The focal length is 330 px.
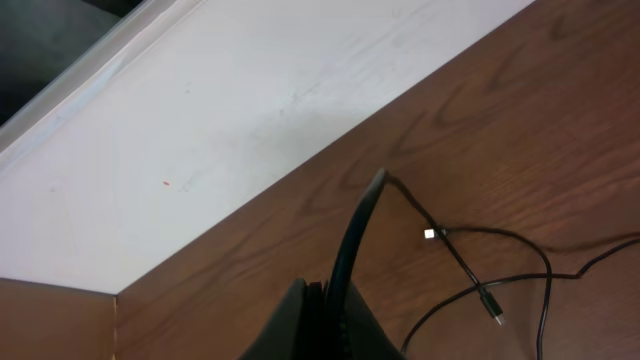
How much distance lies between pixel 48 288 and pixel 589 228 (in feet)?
3.10

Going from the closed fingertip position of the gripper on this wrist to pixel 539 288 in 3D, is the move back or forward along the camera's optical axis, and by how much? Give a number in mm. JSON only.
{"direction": "forward", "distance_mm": 316}

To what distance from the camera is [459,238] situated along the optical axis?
0.48 m

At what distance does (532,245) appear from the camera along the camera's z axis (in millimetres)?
435

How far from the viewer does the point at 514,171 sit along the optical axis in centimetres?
48.7

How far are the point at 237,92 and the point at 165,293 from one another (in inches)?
18.79

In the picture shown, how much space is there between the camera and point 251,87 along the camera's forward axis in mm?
508

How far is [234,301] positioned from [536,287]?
0.49 metres

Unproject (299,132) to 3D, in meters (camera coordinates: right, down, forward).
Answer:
(-0.043, -0.091, 0.616)

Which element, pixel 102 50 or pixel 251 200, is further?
pixel 251 200

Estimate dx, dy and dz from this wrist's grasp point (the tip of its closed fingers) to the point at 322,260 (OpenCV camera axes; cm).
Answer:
(0.1, 10.6, 47.2)

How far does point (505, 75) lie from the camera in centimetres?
56.1

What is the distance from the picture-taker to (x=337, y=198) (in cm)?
60.8

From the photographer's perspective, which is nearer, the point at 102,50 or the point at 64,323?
the point at 102,50

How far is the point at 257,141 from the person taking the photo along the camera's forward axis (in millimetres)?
594

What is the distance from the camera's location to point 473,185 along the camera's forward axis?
0.51 m

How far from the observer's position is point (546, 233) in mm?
434

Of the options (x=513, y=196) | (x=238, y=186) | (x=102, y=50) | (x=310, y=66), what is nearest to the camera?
(x=102, y=50)

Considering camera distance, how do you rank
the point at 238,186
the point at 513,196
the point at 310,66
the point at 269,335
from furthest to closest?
the point at 238,186 > the point at 310,66 > the point at 513,196 > the point at 269,335

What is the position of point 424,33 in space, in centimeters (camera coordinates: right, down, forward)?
(17.6, -25.4, 55.8)

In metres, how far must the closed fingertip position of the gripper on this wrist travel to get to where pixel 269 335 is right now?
0.04

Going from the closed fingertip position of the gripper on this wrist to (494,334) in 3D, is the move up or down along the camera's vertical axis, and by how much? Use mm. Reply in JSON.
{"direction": "down", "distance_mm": 164}

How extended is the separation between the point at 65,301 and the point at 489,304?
795mm

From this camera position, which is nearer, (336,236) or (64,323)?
(336,236)

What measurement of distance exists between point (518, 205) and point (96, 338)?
0.84 metres

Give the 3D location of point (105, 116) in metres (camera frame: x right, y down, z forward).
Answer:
(-0.306, -0.090, 0.455)

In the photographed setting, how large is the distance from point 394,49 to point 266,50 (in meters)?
0.23
